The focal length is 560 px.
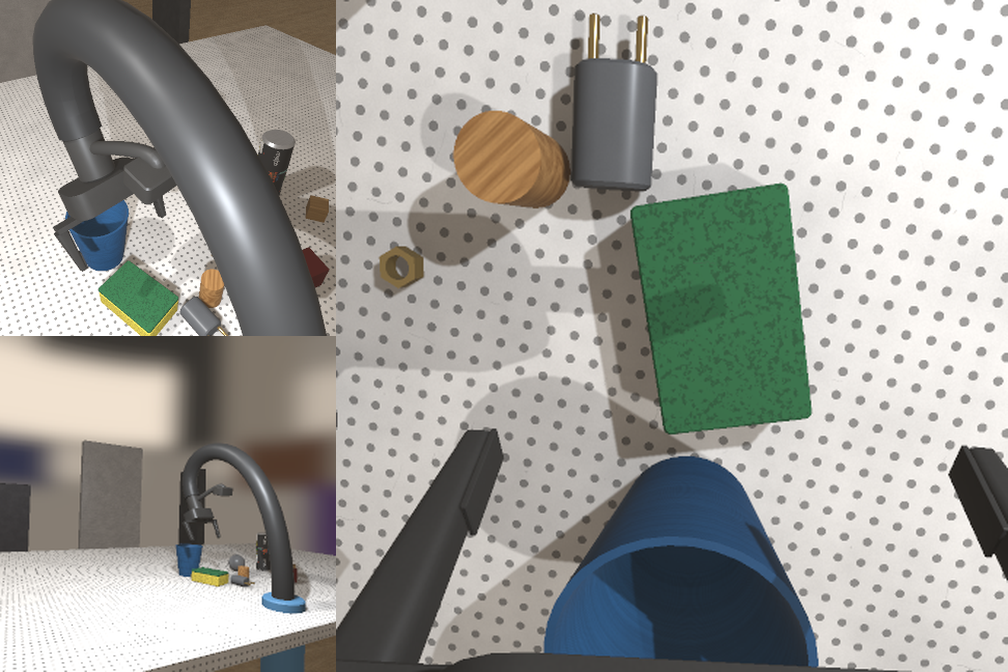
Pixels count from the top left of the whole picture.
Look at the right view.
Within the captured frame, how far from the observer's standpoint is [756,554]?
17.6cm

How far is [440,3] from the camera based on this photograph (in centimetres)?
23.6

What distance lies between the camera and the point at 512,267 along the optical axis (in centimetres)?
25.5

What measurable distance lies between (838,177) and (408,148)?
0.188 meters

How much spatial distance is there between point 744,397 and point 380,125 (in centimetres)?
19.7

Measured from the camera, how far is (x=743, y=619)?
0.233 meters

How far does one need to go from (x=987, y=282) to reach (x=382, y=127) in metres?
0.273

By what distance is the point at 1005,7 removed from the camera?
22.4 centimetres

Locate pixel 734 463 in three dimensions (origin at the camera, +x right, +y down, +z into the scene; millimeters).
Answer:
(30, 60, 265)

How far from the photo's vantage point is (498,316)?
25.9cm

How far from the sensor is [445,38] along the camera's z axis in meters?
0.238

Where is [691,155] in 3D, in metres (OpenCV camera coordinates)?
(0.008, -0.077, 0.241)

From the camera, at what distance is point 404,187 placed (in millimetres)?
251

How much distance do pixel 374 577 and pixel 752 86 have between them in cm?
21.7
